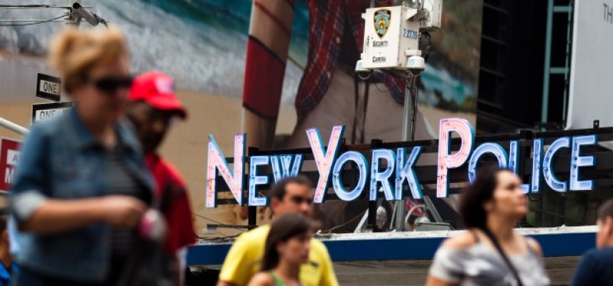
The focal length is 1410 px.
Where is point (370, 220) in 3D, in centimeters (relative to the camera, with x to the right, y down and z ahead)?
(96, 117, 2127)

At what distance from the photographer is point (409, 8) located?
81.7 feet

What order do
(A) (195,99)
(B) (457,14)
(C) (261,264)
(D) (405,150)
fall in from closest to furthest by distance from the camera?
(C) (261,264) → (D) (405,150) → (A) (195,99) → (B) (457,14)

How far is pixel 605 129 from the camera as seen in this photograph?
18.9 m

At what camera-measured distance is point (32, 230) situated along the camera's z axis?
4.57 m

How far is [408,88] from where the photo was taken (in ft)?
80.9

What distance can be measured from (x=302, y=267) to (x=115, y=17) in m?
29.7

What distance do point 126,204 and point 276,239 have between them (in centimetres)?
312

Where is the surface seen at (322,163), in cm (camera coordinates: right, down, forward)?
(26, 33, 2288)

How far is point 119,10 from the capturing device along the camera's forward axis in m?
37.0

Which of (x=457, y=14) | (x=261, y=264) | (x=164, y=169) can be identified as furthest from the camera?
(x=457, y=14)

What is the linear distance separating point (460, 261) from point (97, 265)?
7.79 feet

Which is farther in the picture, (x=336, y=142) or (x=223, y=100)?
(x=223, y=100)

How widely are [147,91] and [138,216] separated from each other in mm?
1076

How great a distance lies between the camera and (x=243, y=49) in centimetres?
4097

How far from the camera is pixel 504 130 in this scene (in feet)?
166

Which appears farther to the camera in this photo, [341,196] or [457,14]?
[457,14]

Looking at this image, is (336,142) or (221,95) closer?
(336,142)

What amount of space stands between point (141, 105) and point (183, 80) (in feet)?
110

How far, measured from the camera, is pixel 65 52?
15.1 feet

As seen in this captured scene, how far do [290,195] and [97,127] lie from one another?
11.4 feet

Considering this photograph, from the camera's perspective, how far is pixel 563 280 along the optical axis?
1891cm

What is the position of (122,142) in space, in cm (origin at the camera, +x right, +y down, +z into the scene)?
(-62, 0, 477)
